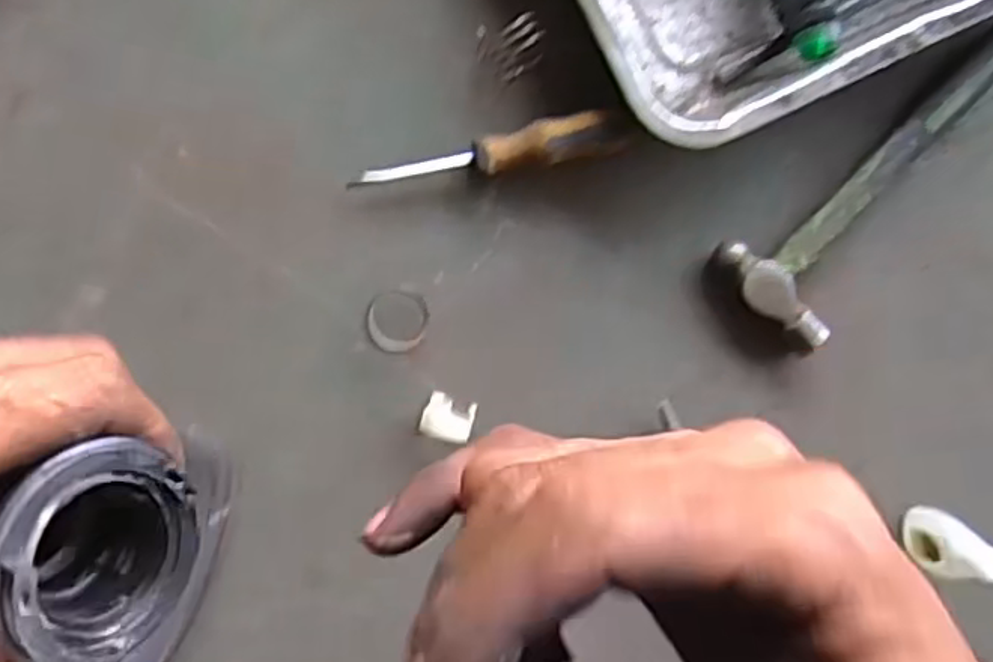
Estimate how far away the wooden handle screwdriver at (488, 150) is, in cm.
46.7
